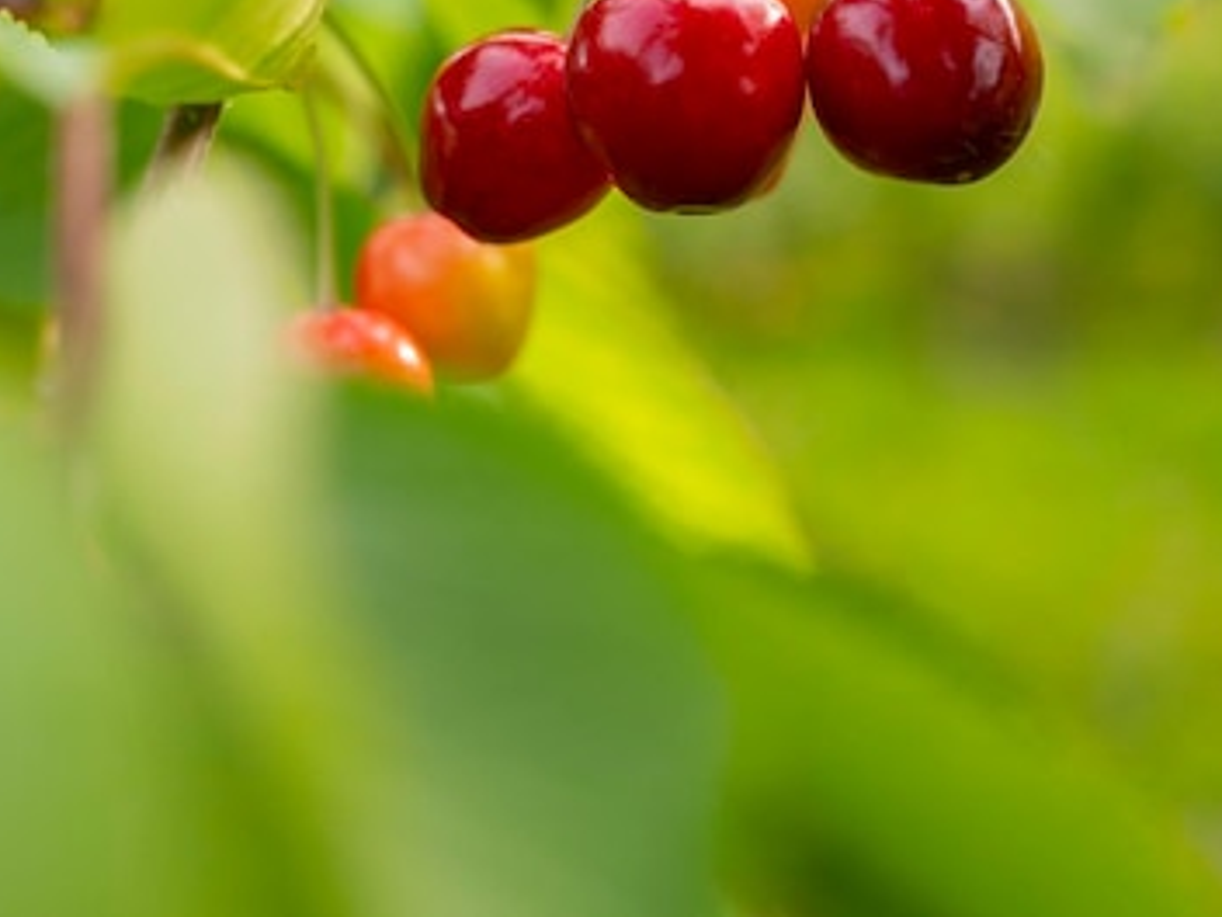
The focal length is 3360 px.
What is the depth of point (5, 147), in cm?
39.3
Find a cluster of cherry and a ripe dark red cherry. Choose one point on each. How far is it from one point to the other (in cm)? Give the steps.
Cluster of cherry: at (741, 71), depth ≈ 29.8 cm
Ripe dark red cherry: at (925, 67), depth ≈ 29.0 cm
Offset across the image ≈ 1.5 cm
Depth offset = 29.8 - 29.0 = 0.8 cm
Distance = √(offset across the image² + depth offset²) = √(1.5² + 0.8²) = 1.7 cm
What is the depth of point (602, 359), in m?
0.433
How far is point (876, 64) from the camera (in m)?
0.293
